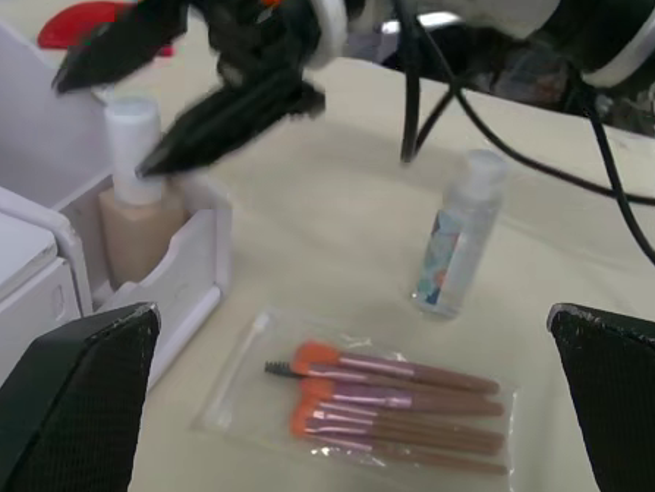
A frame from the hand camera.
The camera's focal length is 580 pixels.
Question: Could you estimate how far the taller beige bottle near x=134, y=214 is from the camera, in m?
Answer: 0.267 meters.

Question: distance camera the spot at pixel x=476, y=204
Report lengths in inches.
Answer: 11.8 inches.

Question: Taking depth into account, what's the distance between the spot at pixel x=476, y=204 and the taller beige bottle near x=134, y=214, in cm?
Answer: 17.0 centimeters.

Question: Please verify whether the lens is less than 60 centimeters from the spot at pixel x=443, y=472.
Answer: Yes.

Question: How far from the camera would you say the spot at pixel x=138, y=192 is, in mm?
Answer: 263 millimeters.

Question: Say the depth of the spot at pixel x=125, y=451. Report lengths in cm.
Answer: 8.0 centimeters.

